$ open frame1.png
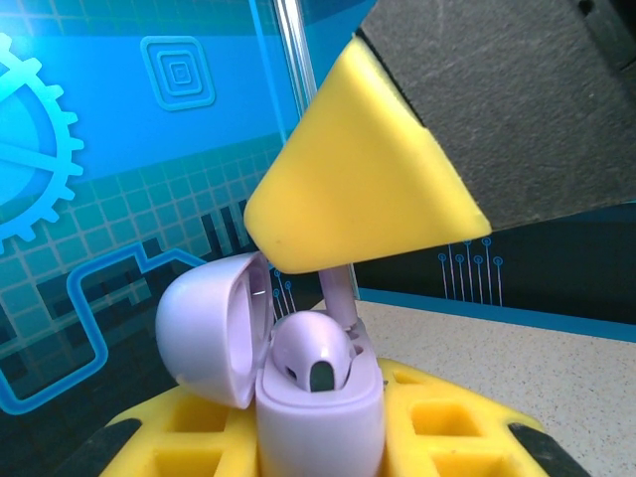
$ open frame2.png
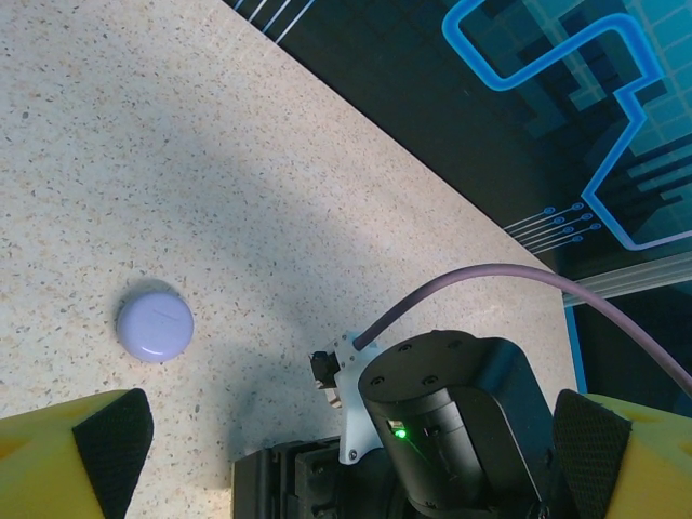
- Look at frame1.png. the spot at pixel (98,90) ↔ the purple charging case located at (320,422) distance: 634 millimeters
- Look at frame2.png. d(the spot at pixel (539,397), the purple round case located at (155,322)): 232 millimeters
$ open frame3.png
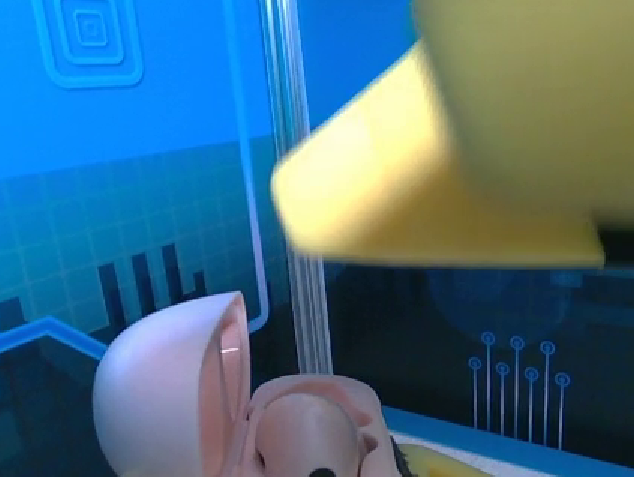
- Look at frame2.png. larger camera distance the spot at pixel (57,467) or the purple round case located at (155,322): the purple round case located at (155,322)
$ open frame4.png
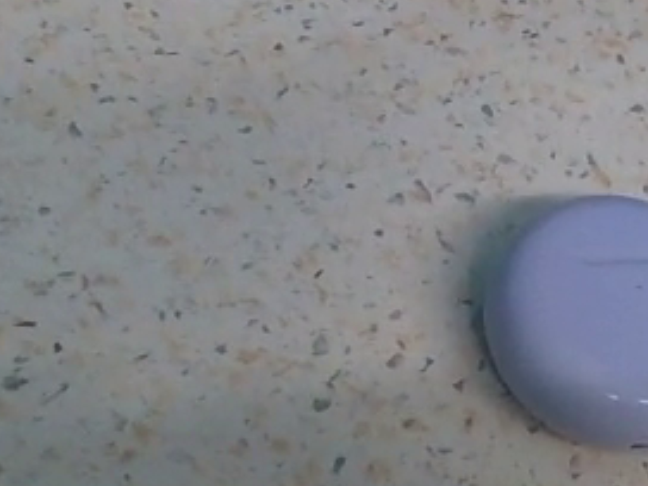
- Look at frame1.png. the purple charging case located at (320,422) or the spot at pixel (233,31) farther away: the spot at pixel (233,31)
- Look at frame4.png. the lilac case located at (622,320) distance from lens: 154 millimeters
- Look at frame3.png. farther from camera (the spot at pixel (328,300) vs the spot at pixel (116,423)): the spot at pixel (328,300)
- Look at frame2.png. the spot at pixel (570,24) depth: 443 millimeters
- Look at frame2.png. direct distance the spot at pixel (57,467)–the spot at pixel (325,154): 448 millimeters
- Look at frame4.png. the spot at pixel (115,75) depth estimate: 207 millimeters
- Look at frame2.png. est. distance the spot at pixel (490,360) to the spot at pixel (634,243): 766 millimeters
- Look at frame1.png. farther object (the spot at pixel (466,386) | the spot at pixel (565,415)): the spot at pixel (466,386)
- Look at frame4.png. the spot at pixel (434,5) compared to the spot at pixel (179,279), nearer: the spot at pixel (179,279)
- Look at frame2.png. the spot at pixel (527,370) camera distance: 170 millimeters
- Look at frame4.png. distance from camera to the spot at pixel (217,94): 206 millimeters
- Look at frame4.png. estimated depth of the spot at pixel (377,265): 183 millimeters
